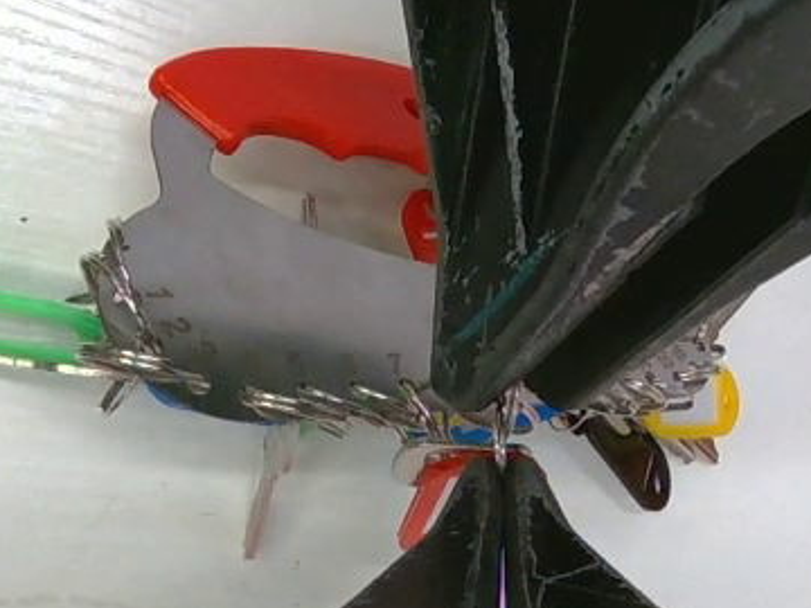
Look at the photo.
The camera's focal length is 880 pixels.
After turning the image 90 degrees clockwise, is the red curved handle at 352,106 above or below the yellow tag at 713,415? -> Above
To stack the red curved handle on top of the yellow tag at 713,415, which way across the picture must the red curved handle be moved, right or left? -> Right
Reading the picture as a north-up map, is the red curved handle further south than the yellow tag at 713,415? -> No
